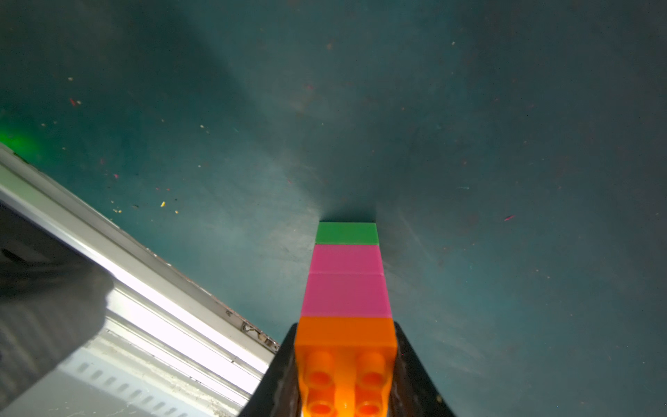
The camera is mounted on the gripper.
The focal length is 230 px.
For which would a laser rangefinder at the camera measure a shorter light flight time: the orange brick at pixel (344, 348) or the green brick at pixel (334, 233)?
the orange brick

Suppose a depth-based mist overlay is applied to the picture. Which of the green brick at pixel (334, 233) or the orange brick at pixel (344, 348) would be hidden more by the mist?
the green brick

